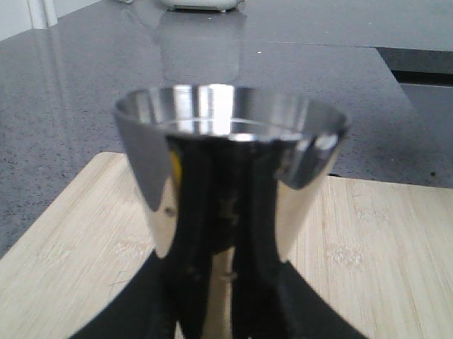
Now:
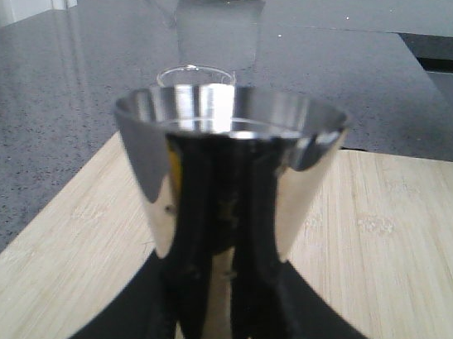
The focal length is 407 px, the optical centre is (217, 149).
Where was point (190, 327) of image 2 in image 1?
on the gripper
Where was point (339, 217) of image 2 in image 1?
[308, 248]
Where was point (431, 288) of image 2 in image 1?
[396, 324]
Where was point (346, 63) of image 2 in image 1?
[324, 80]
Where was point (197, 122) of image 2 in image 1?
moved
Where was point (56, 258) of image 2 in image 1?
[20, 304]
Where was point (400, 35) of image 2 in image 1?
[377, 49]
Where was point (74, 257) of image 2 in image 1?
[38, 302]
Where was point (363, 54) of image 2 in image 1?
[341, 70]
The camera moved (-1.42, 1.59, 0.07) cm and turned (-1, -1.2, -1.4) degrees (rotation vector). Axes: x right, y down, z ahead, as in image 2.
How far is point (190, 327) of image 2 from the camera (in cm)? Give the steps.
Match in image 1: it moves with the camera, so can't triangulate
Estimated depth: about 8.7 cm
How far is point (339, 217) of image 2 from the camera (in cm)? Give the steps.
Match in image 1: (308, 248)
Lens distortion: small
With the camera's turn undone = (308, 248) rotated by (1, 1.2, 1.4) degrees = (314, 243)
Shift in y = 243 - 217 = 26 px
Pixels from centre = 243 - 149 = 94 px
Depth = (focal length * move down - pixels from centre * move ahead) / shift = (407 * 1.59 - 94 * 0.07) / 26 = (647.13 - 6.58) / 26 = 640.55 / 26 = 24.6 cm
